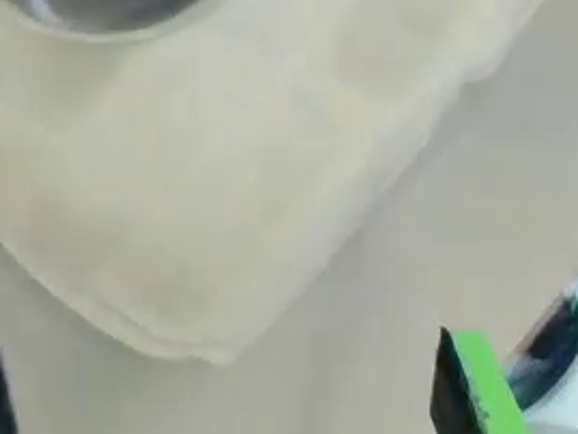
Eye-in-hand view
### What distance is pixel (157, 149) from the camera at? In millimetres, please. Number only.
359

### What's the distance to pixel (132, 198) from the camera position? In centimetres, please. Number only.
36.0

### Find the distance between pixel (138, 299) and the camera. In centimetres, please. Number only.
36.3

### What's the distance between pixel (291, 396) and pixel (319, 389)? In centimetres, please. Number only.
1.5

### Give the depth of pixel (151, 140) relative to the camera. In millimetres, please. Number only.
357

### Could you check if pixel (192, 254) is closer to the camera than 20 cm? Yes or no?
no

